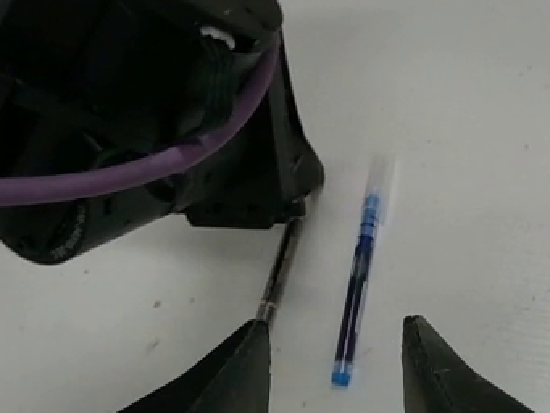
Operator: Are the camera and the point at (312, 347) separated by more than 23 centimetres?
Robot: Yes
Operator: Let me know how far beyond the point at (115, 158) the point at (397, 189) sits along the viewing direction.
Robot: About 16.9 centimetres
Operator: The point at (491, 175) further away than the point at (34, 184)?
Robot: Yes
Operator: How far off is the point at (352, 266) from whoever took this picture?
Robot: About 35.3 centimetres
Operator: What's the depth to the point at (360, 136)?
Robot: About 40.6 centimetres
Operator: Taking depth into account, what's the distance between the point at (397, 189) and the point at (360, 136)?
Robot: About 5.1 centimetres
